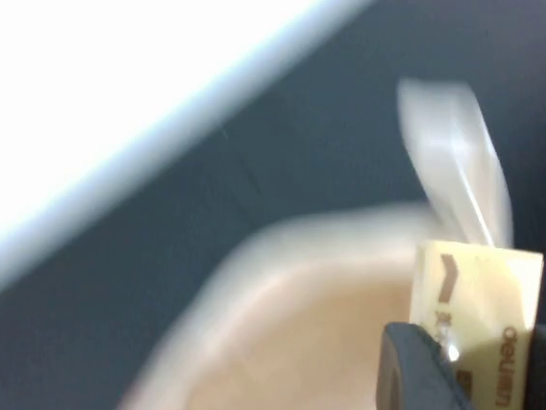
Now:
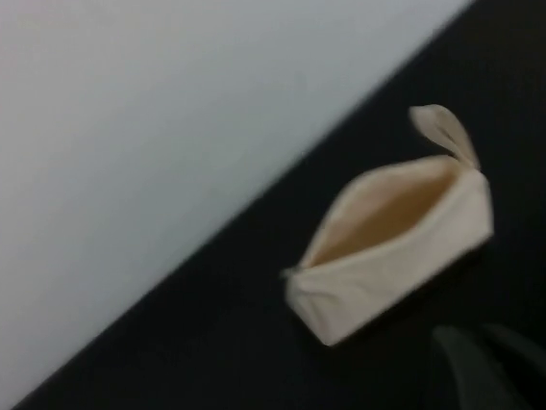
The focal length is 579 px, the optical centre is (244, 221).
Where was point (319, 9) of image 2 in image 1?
out of view
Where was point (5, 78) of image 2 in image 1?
out of view
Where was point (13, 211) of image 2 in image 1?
out of view
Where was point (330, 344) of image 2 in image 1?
out of view
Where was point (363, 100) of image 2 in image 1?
[277, 75]
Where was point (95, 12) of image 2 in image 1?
out of view
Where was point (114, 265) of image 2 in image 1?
out of view
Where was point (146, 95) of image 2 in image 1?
out of view
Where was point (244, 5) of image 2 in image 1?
out of view
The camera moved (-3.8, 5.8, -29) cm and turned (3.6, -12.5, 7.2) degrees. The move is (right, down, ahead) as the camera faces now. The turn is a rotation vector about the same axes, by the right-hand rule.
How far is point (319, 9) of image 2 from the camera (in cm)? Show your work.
Same point in image 1: out of view, so can't triangulate
Depth ~ 63.1 cm
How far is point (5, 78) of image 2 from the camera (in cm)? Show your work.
Same point in image 1: out of view, so can't triangulate
Depth ~ 44.6 cm
